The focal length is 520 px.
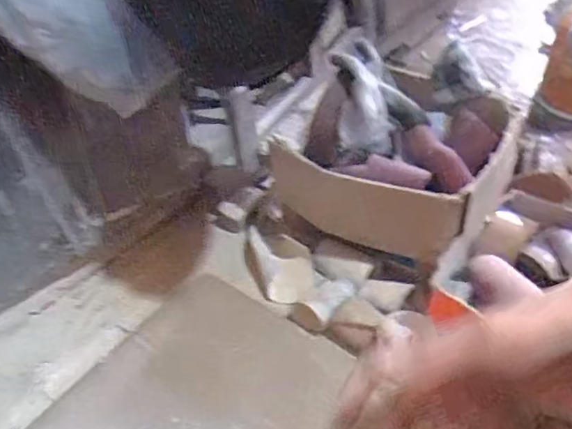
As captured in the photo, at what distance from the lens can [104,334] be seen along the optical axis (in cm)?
67.0

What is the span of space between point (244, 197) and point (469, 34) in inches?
33.97

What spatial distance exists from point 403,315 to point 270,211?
284mm

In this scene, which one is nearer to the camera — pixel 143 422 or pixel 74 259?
pixel 143 422

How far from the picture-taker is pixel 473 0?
1504mm

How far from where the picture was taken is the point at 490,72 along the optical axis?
1.20 metres

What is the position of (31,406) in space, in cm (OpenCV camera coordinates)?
(-29.2, 22.0, 59.4)

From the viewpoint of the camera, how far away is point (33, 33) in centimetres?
47.2

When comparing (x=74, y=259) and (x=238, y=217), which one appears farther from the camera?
(x=238, y=217)

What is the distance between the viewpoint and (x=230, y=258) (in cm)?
77.7

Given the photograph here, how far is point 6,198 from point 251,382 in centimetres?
34.0

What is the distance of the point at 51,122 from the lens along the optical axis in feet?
1.78

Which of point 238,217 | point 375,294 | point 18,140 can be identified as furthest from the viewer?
point 238,217

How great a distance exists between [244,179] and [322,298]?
0.24 meters

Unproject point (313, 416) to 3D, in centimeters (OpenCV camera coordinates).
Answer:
(2.9, 21.9, 56.1)

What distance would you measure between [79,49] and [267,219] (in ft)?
1.30

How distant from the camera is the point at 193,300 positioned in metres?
0.68

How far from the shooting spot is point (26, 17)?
0.47m

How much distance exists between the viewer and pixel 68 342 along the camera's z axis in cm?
65.8

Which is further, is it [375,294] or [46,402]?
[375,294]

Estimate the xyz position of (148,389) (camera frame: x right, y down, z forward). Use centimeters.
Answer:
(-15.8, 20.1, 59.5)

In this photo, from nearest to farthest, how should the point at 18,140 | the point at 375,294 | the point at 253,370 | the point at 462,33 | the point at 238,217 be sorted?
the point at 18,140 → the point at 253,370 → the point at 375,294 → the point at 238,217 → the point at 462,33

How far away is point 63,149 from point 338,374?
1.308ft
